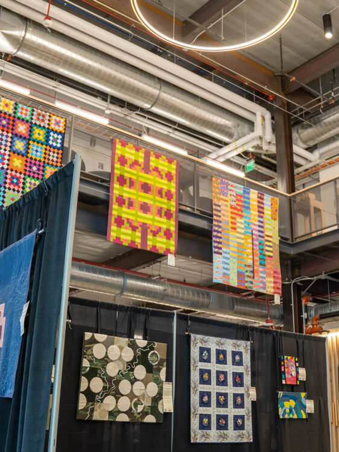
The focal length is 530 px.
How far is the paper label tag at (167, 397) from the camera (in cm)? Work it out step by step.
Edges: (167, 381), (167, 412)
Physical size ≈ 35.7 cm
Apparent size = 412 - 381 = 31 px
Depth = focal length × physical size / apparent size = 530 × 35.7 / 31 = 610.4 cm
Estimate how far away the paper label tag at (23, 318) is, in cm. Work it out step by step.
Edges: (26, 301), (20, 336)
Physical size ≈ 23.2 cm
Apparent size = √((26 - 20)² + (336 - 301)²) = 36 px
Depth = focal length × physical size / apparent size = 530 × 23.2 / 36 = 341.6 cm
